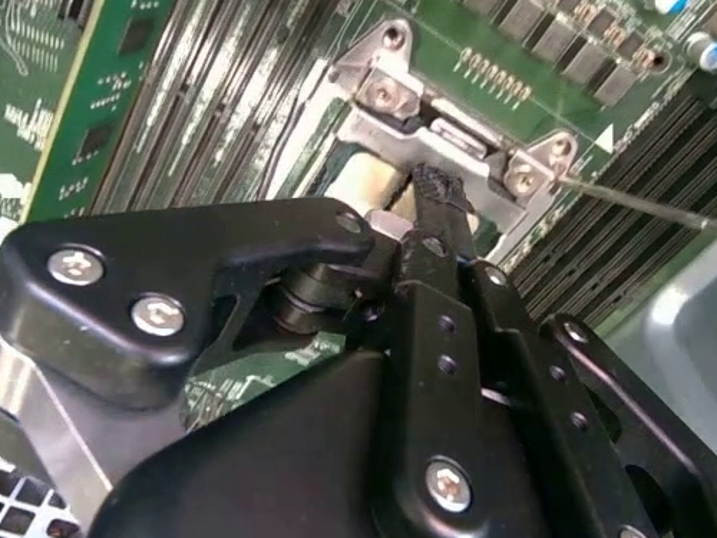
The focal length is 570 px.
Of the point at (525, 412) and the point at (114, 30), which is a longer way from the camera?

The point at (114, 30)

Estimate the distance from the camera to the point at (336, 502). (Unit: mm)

63 millimeters

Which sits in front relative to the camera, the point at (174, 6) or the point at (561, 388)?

The point at (561, 388)

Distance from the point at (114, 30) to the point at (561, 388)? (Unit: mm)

111 millimeters

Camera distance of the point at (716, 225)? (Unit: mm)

166 millimeters

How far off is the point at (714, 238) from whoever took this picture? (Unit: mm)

172 millimeters

